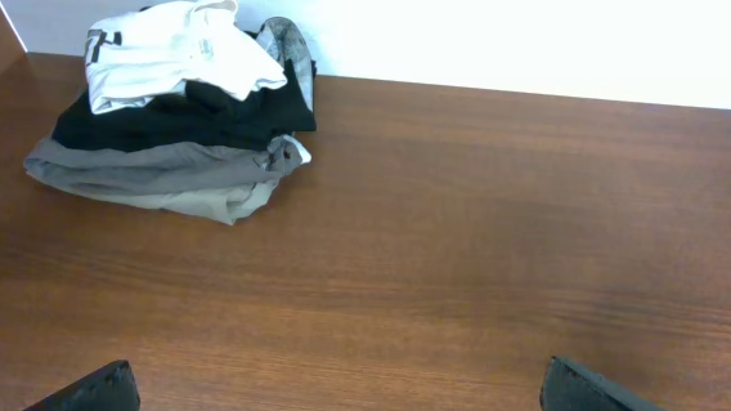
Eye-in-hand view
<question>For this image, determine the depth of the dark cloth @ (203, 117).
a. 0.44m
b. 1.11m
c. 0.70m</question>
<answer>a</answer>
<question>Looking at the gripper, is the dark cloth @ (203, 117) off to its left or its right?
a. left
b. right</question>
<answer>a</answer>
